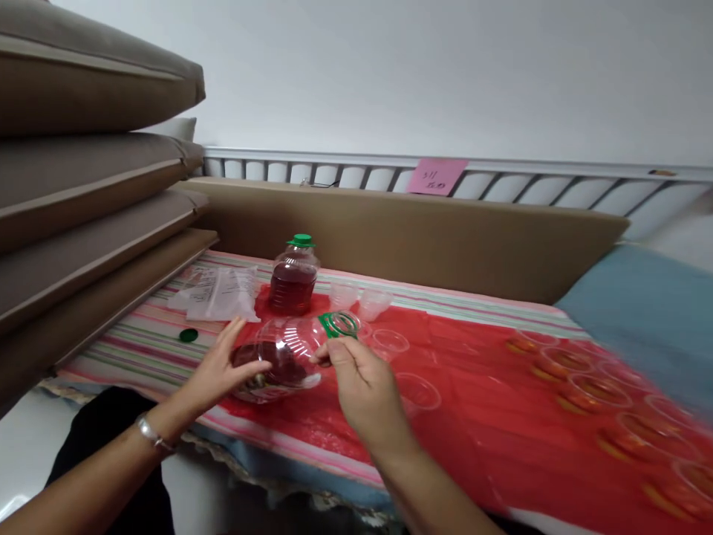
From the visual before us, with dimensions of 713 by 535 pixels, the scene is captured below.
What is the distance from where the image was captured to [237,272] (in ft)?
2.120

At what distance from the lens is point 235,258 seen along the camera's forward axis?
2.708 ft

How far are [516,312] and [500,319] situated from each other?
109mm

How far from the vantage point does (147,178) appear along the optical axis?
364 millimetres

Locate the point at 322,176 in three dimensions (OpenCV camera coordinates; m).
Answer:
(-0.130, -0.474, 0.933)

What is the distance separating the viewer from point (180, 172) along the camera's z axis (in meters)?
0.473

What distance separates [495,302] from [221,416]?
924mm

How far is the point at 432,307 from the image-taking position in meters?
0.823

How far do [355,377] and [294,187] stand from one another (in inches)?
32.49

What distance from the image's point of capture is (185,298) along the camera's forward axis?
53.1 cm

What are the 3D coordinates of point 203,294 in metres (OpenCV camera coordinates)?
(-0.410, 0.106, 0.556)

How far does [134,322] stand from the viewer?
0.420 metres

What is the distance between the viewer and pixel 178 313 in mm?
482

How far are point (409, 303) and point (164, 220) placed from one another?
78.0 cm

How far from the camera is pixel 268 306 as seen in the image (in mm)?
637

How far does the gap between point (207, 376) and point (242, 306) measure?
0.330 metres

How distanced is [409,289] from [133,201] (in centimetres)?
89.5

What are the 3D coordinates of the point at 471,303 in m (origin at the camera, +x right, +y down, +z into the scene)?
(0.332, 0.150, 0.926)
